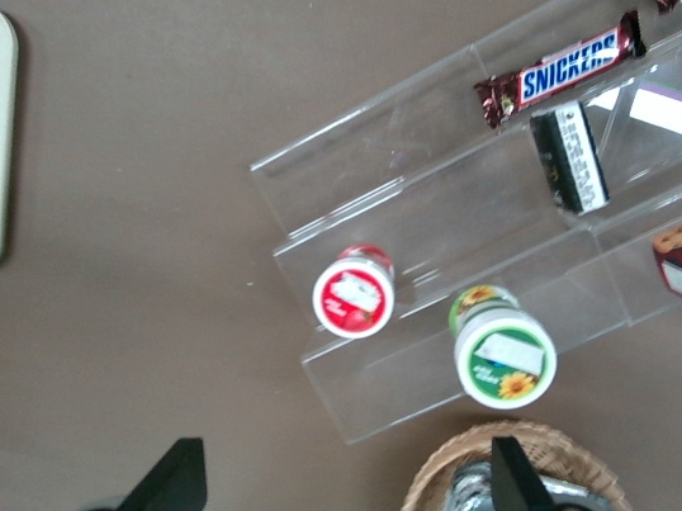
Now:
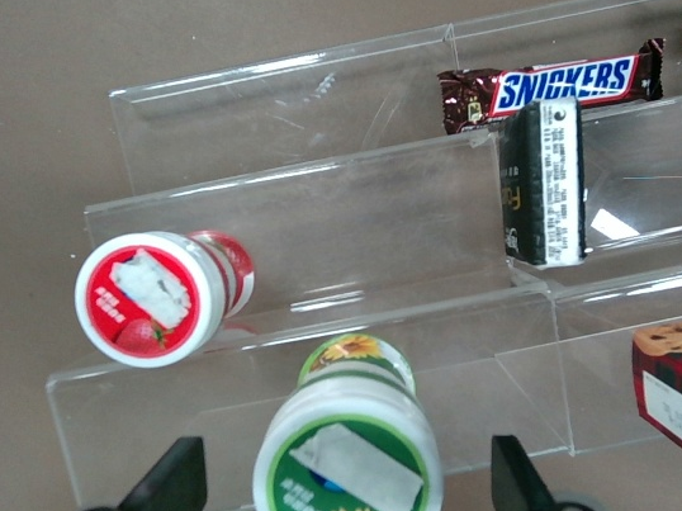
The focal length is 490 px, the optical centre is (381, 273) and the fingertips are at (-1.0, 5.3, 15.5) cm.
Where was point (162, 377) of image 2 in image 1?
[368, 341]
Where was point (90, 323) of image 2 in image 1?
[327, 321]
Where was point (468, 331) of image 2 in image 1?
[544, 264]
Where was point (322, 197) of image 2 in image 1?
[421, 202]
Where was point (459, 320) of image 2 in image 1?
[537, 259]
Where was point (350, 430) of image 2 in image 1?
[501, 335]
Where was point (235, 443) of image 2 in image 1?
[417, 369]
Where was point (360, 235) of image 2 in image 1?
[453, 220]
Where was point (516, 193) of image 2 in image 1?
[553, 170]
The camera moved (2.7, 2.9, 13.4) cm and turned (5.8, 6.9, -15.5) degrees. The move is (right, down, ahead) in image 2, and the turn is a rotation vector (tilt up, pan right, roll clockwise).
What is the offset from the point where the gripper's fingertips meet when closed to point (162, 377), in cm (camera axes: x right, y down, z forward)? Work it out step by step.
Match in image 1: (368, 341)
Lens distortion: small
Without the rotation = (368, 341) rotated by (-5.8, -6.9, 15.5) degrees = (283, 379)
Shift in x = 283 - 162 = 121 px
Pixels from centre = 283 - 381 = -98 px
Depth = (focal length × move right - pixels from centre × move ahead) / shift = (490 × 2.7 - (-98) × 13.4) / 121 = (1323 - (-1313.2)) / 121 = 2636.2 / 121 = 21.8 cm
Right of the camera = (x - centre x) × depth / focal length = (162 - 381) × 21.8 / 490 = -9.7 cm
Down from the camera = (y - centre y) × depth / focal length = (377 - 273) × 21.8 / 490 = 4.6 cm
From the fingertips = (right, down, depth) - fingertips = (-9.7, 4.6, 21.8) - (-1.0, 5.3, 15.5) = (-8.7, -0.7, 6.3) cm
Would closing now pinch that exact spot? no
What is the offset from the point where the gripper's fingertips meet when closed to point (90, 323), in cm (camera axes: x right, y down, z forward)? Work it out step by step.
Match in image 1: (327, 321)
Lens distortion: small
Without the rotation = (327, 321) rotated by (-5.8, -6.9, 15.5) degrees = (247, 348)
Shift in x = 247 - 90 = 157 px
Pixels from centre = 247 - 381 = -134 px
Depth = (focal length × move right - pixels from centre × move ahead) / shift = (490 × 2.7 - (-134) × 13.4) / 157 = (1323 - (-1795.6)) / 157 = 3118.6 / 157 = 19.9 cm
Right of the camera = (x - centre x) × depth / focal length = (90 - 381) × 19.9 / 490 = -11.8 cm
Down from the camera = (y - centre y) × depth / focal length = (323 - 273) × 19.9 / 490 = 2.0 cm
From the fingertips = (right, down, depth) - fingertips = (-11.8, 2.0, 19.9) - (-1.0, 5.3, 15.5) = (-10.8, -3.3, 4.4) cm
Would closing now pinch that exact spot? no
